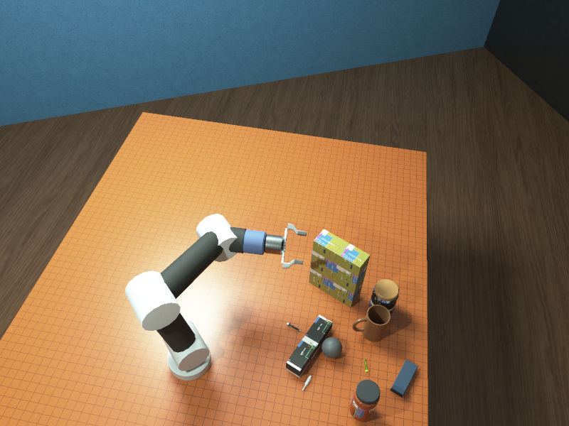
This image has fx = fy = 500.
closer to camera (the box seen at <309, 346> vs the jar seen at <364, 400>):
The jar
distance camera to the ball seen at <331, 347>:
1.4 m
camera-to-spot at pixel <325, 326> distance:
1.4 m
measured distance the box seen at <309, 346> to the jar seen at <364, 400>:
0.2 m
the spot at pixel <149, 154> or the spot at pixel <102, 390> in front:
The spot at pixel <102, 390>
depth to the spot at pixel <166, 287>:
1.1 m
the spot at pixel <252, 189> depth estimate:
1.8 m
